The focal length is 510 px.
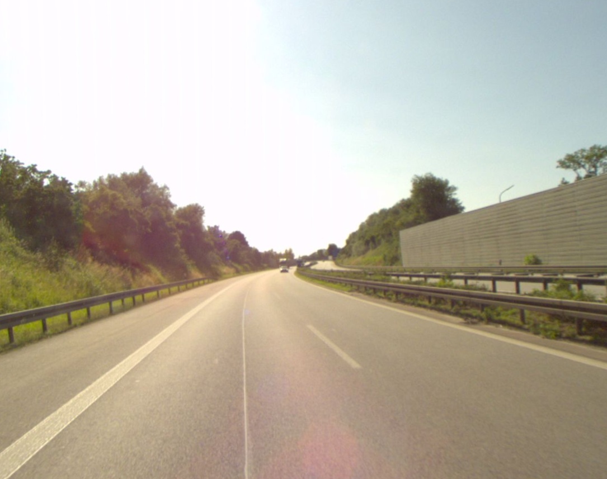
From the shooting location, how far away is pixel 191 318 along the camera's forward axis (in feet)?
54.9

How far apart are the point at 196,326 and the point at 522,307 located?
27.2 feet

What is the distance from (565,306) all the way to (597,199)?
28.9 m

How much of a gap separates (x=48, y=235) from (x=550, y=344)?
30.6 metres

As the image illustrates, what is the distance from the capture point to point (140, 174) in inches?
2948

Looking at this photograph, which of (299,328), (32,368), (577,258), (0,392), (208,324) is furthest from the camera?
(577,258)

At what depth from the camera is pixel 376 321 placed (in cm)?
1503

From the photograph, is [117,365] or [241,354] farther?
[241,354]

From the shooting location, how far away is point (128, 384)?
7.09 meters

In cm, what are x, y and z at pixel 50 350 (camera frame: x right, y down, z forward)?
(-558, 241, 1032)

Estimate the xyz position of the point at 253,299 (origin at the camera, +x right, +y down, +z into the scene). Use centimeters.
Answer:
(-279, 306, 2559)

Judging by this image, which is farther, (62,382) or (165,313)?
(165,313)

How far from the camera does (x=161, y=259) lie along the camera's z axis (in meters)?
65.7

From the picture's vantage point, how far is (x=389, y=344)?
1094 cm

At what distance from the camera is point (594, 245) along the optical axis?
3624 cm

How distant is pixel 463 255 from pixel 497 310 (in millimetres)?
45062

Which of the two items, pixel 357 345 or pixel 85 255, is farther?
pixel 85 255

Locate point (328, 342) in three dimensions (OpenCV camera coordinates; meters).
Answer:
(0.43, 2.27, 11.15)

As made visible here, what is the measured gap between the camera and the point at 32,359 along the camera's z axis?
30.0 ft

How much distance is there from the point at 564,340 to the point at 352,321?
19.6 feet

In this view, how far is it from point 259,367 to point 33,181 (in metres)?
32.7

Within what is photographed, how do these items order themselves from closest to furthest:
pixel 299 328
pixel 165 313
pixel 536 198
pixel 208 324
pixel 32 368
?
pixel 32 368 < pixel 299 328 < pixel 208 324 < pixel 165 313 < pixel 536 198

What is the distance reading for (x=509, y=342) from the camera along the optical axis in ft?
36.5
